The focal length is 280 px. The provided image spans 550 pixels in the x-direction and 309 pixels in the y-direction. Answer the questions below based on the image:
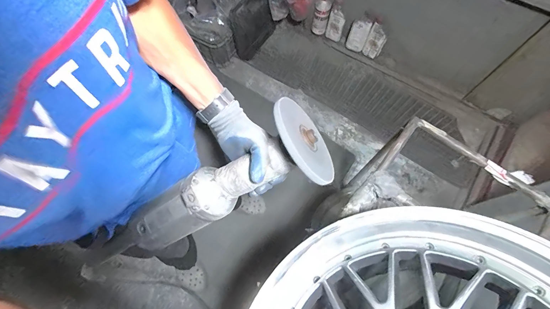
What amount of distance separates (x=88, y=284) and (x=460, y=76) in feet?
5.932

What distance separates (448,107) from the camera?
1433 mm

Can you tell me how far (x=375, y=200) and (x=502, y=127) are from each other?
3.887 feet

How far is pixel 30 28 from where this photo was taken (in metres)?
0.176

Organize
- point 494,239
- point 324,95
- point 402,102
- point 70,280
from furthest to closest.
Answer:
point 324,95
point 402,102
point 70,280
point 494,239

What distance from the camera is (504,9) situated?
104.3 cm

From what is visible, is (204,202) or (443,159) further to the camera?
(443,159)

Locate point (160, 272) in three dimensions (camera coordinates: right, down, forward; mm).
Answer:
(-463, 477, 1146)

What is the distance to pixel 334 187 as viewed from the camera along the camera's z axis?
1.236m

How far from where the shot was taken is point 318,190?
4.062 ft

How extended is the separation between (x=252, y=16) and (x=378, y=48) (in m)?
0.644

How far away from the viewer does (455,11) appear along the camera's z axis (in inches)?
45.91

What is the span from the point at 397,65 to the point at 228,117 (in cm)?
130.1

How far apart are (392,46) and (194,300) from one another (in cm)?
148.3

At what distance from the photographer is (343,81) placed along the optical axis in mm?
1480

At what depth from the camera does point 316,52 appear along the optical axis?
1530mm

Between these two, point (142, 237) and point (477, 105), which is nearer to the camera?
point (142, 237)

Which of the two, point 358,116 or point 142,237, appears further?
point 358,116

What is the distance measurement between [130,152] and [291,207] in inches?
38.15

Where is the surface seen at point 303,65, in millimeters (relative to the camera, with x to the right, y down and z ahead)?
(155, -474, 1514)

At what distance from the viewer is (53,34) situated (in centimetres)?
19.0

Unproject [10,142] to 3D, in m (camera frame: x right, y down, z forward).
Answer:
(-0.177, -0.008, 0.190)

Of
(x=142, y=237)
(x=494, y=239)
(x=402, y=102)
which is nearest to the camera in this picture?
(x=494, y=239)
